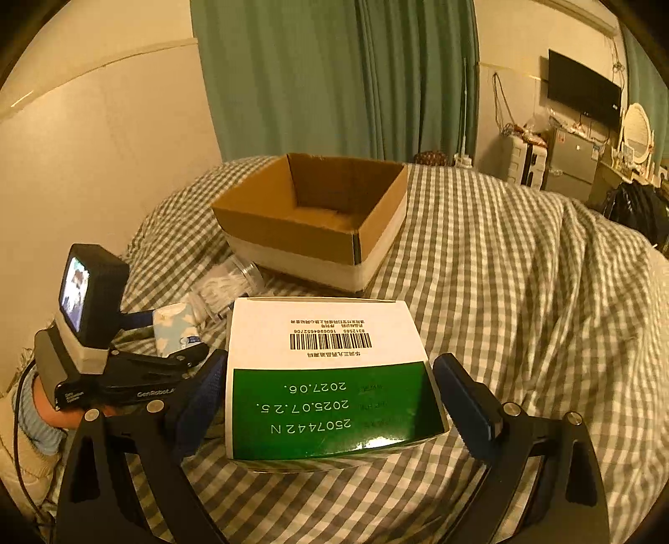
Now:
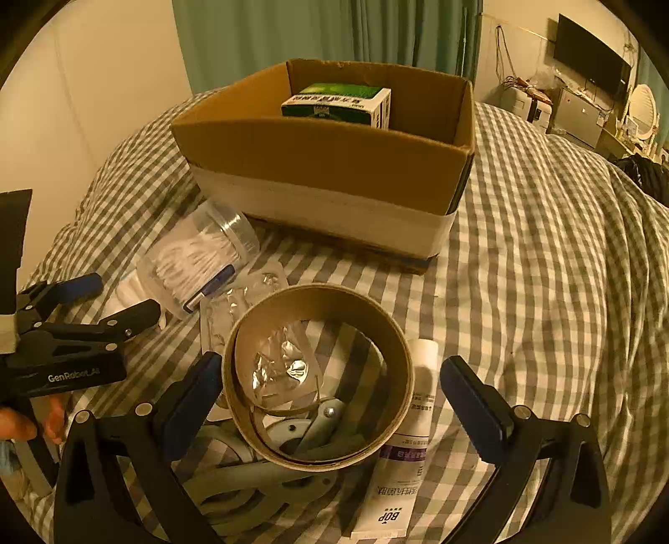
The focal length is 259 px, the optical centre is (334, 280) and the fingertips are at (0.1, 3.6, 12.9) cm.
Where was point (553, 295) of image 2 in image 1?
[458, 316]
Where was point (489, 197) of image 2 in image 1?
[423, 250]
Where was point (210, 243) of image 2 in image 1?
[234, 280]
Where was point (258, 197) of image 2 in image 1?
[262, 255]
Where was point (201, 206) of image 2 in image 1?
[230, 258]
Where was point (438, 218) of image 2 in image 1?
[352, 267]
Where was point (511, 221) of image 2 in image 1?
[436, 266]
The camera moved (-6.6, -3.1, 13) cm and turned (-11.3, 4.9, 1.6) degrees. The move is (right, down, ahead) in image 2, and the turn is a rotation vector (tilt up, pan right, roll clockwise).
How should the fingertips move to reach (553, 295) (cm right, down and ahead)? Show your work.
In image 1: (458, 316)
Lens distortion: too large to triangulate
Depth by eye ≈ 16.2 cm
Right of the camera ≈ 18.7 cm
Down from the camera ≈ 1.2 cm
Offset = (right, down, depth) − fingertips = (18.7, 1.2, 16.2) − (0.1, 3.6, 12.9) = (18.6, -2.4, 3.3) cm
Would closing now pinch that exact spot? no
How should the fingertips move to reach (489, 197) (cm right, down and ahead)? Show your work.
In image 1: (423, 250)
Lens distortion: too large to triangulate
Depth by eye ≈ 23.0 cm
Right of the camera ≈ 16.5 cm
Down from the camera ≈ -8.9 cm
Offset = (right, down, depth) − fingertips = (16.5, -8.9, 23.0) − (0.1, 3.6, 12.9) = (16.4, -12.5, 10.1) cm
Would closing now pinch that exact spot? no
